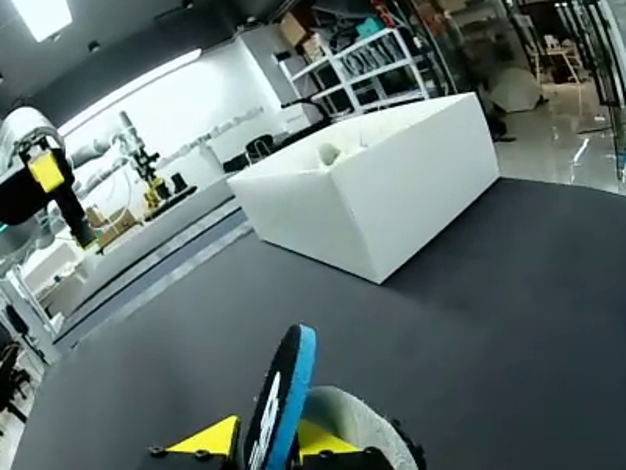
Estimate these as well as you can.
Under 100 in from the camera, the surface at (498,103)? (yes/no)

no

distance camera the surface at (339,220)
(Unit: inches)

13.9 in

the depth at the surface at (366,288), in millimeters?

367 mm

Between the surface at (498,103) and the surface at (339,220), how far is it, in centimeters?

483.9 cm

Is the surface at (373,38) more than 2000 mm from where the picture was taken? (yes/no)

yes

